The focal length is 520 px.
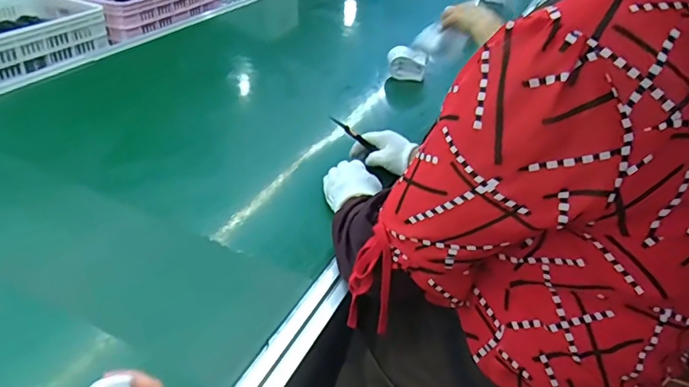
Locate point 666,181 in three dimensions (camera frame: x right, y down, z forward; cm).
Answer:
(23.3, -0.8, 37.4)

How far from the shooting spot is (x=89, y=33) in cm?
149.9

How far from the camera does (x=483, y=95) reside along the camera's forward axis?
38.4cm

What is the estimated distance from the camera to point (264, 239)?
74.6 centimetres

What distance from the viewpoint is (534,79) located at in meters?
0.357

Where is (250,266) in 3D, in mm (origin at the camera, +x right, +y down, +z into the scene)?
(-128, 100, 701)

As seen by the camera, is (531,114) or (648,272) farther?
(648,272)

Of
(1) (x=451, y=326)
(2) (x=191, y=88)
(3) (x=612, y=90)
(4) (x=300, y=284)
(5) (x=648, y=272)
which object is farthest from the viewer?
(2) (x=191, y=88)

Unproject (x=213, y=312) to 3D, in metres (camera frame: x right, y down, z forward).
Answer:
(-0.169, 0.155, 0.671)

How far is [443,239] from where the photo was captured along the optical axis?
447 mm

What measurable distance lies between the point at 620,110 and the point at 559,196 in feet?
0.235

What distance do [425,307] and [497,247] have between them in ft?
0.537

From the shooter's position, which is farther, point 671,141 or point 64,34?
point 64,34

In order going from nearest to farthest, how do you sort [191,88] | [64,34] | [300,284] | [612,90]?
[612,90], [300,284], [191,88], [64,34]

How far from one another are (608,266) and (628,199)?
0.220ft

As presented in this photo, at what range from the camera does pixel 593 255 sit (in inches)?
16.33

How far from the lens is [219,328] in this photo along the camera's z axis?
2.159ft

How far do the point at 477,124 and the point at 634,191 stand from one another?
0.120 m

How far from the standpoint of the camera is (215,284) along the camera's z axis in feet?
2.269

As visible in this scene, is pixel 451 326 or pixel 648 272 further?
pixel 451 326

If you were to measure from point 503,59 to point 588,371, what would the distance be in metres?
0.290

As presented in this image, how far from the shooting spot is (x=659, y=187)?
1.230 ft

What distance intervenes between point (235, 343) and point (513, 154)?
1.407ft
